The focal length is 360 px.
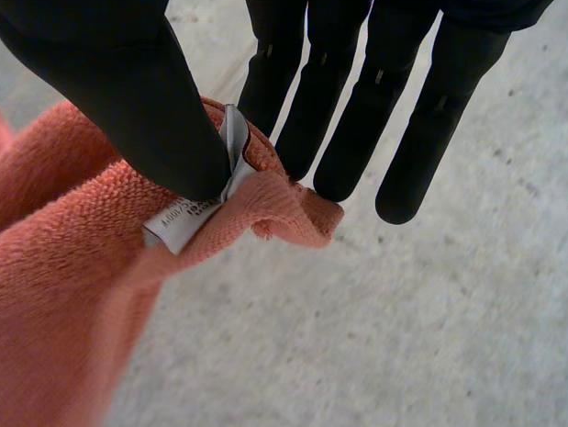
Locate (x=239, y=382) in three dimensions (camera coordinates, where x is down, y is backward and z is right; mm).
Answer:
(237, -506, -63)

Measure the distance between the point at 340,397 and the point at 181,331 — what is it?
0.24 metres

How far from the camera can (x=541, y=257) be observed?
57.0 centimetres

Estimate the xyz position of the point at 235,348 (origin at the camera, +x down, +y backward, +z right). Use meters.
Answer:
(0.194, -0.519, -0.070)

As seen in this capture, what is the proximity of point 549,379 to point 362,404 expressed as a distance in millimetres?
278

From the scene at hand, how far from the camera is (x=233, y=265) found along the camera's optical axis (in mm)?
552

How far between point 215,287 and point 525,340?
0.47 metres

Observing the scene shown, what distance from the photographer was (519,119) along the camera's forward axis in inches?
24.91

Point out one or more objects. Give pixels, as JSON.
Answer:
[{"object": "white label", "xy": [182, 219]}]

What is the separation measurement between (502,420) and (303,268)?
0.35 meters

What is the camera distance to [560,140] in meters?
0.62

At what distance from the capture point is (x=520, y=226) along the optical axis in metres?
0.58

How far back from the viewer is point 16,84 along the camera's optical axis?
2.084ft

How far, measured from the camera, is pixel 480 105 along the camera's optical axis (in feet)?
2.10

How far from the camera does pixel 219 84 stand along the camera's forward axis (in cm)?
66.0

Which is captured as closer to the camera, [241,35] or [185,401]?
[185,401]

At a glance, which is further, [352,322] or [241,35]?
[241,35]
